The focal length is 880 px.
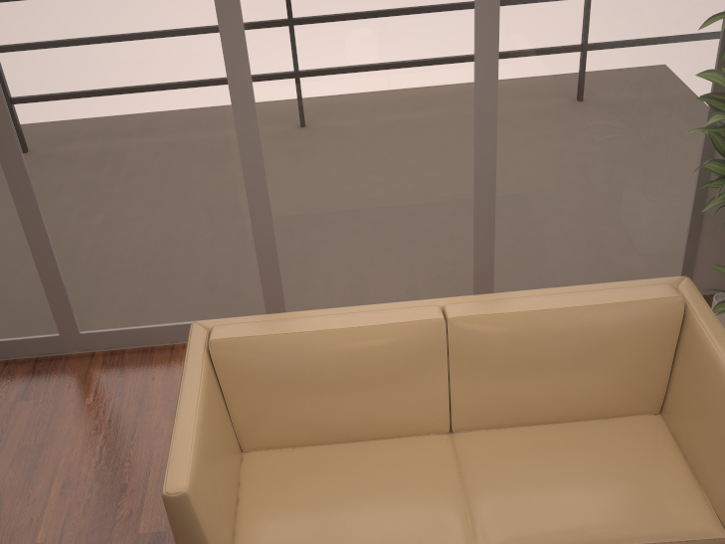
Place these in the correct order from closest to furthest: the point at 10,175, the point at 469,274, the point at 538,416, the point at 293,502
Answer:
the point at 293,502, the point at 538,416, the point at 10,175, the point at 469,274

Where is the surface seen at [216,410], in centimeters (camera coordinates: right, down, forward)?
(-48, 45, 286)

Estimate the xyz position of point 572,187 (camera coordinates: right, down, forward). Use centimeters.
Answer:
(95, -38, 405)

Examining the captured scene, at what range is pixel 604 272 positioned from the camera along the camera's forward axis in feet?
14.1

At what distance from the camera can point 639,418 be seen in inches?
122

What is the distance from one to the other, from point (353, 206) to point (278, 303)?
0.63m

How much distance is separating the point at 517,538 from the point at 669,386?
0.85 meters

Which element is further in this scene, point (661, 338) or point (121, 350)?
point (121, 350)

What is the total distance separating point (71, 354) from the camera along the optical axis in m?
4.36

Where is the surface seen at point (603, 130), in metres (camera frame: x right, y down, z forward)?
(1.05, -0.61, 3.92)

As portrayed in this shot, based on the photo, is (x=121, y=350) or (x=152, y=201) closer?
(x=152, y=201)

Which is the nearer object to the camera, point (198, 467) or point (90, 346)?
point (198, 467)

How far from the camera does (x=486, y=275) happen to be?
4.26 metres

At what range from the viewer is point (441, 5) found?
3604 millimetres

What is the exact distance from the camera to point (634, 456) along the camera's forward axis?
9.50 ft

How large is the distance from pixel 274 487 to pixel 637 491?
1.18m

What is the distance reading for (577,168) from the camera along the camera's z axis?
4.00m

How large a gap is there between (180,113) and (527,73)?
1.46 metres

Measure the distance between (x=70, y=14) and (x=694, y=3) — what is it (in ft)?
8.13

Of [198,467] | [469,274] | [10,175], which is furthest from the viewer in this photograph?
[469,274]

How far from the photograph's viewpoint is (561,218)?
4.13 m

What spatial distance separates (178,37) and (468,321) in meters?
1.68

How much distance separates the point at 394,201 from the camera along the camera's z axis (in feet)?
13.2
